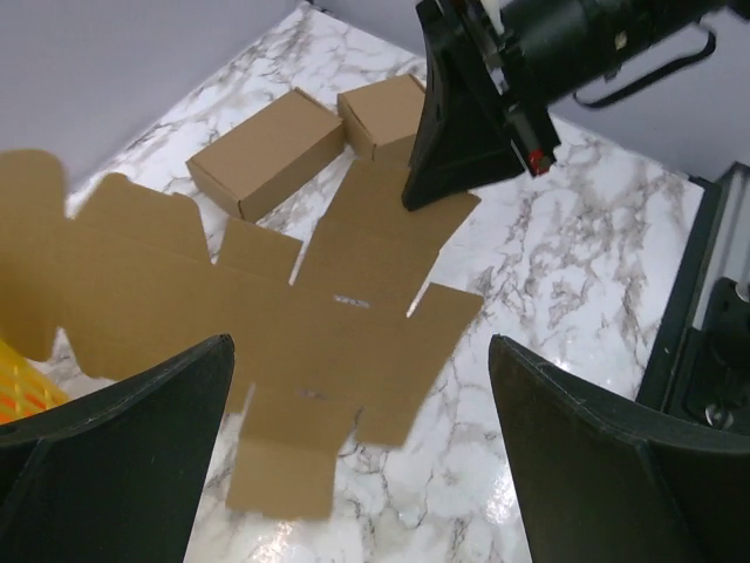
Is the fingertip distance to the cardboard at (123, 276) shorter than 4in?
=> No.
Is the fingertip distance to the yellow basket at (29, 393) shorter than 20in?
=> Yes.
